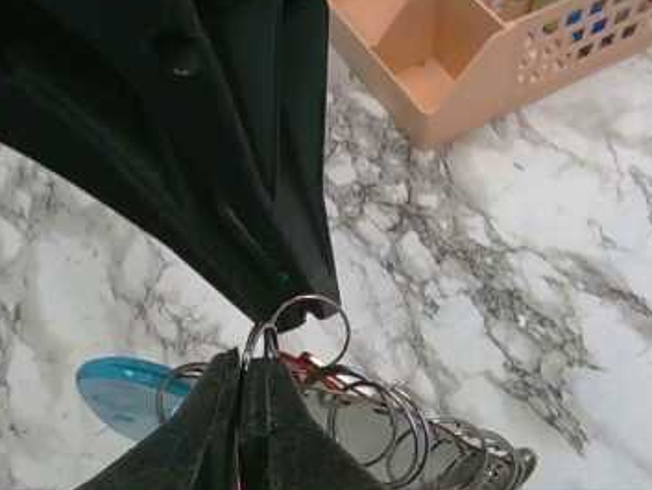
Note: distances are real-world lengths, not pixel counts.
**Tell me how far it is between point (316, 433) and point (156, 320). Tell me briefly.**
Around 16.2 inches.

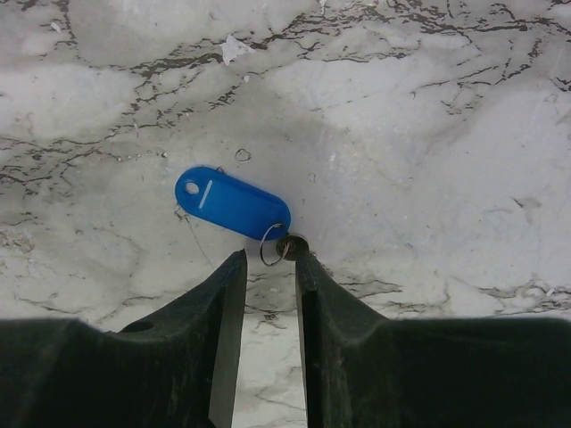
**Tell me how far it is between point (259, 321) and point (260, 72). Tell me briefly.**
Around 4.7 inches.

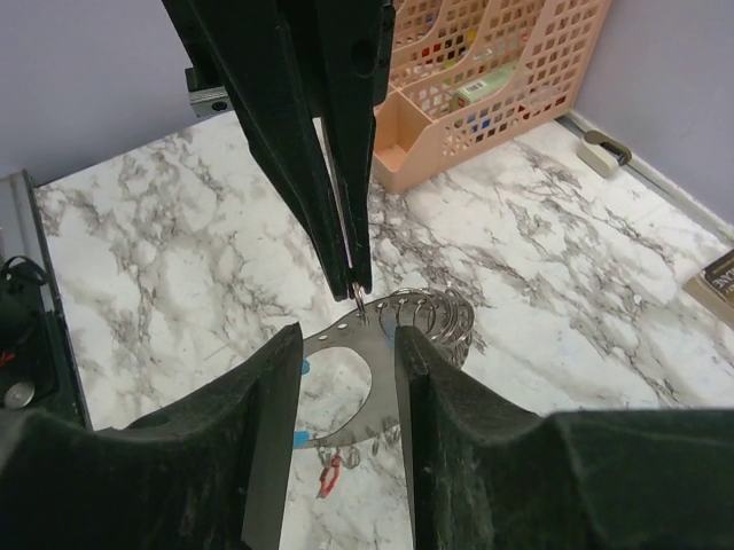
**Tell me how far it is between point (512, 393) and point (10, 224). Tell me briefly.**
Around 26.9 inches.

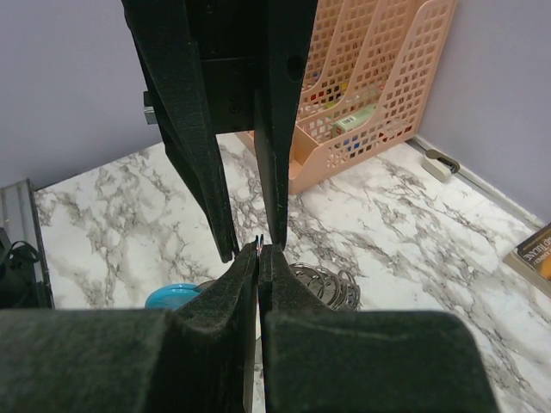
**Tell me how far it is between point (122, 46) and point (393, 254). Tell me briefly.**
Around 24.3 inches.

